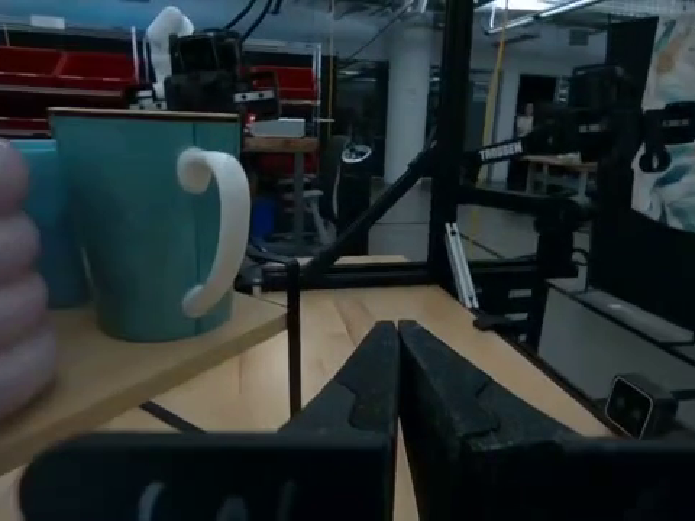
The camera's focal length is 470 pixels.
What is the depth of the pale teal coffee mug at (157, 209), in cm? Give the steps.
True size ≈ 11.6 cm
Endpoints: (143, 112), (176, 338)
Size in pixels = √((176 - 143)² + (338 - 112)²) = 228 px
Depth = focal length · true size / size in pixels = 470 · 11.6 / 228 = 23.9 cm
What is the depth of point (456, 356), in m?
0.085
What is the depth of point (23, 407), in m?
0.190
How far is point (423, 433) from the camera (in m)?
0.080
